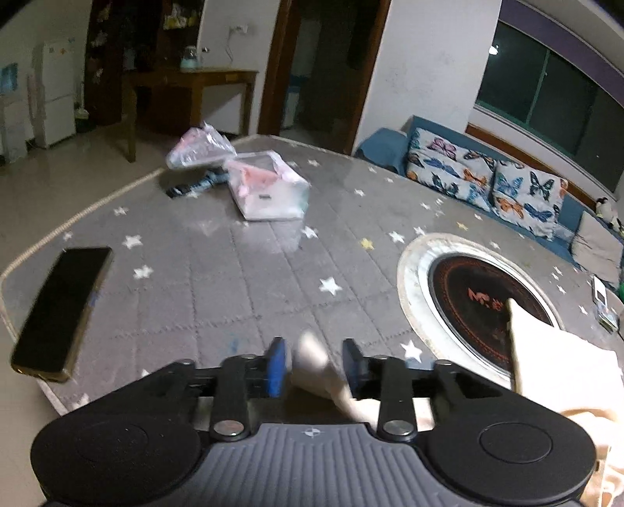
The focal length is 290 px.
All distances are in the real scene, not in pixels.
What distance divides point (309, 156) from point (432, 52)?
70.14 inches

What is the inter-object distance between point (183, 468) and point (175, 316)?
210 mm

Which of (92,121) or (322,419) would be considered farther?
(92,121)

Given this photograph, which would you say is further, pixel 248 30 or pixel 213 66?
pixel 213 66

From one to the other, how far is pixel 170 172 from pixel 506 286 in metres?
0.583

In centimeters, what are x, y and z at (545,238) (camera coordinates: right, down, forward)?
(163.7, -25.2, 156.2)

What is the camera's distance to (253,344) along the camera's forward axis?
228 mm

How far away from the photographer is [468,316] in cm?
31.2

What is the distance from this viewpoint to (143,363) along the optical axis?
19.0cm

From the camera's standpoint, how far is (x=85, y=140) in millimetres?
2516

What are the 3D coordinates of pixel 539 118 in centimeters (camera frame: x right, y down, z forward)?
(217.1, -149.4, 184.1)

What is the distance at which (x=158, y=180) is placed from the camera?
1.340 feet

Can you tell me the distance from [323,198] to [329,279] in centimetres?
19.2

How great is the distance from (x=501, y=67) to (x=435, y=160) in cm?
151.3

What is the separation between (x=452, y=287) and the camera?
1.138ft

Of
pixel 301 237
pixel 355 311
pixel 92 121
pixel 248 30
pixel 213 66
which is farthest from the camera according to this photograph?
pixel 92 121

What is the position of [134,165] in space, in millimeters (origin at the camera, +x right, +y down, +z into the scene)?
(-1545, -931, 2027)

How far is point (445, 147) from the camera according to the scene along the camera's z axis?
1653 mm

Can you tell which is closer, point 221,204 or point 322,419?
point 322,419

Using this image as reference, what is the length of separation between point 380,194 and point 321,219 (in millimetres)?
179

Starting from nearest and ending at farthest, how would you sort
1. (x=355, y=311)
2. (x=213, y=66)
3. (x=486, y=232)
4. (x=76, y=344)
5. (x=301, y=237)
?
(x=76, y=344), (x=355, y=311), (x=301, y=237), (x=486, y=232), (x=213, y=66)

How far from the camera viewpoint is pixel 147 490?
35mm

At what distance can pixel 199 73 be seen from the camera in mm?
1458
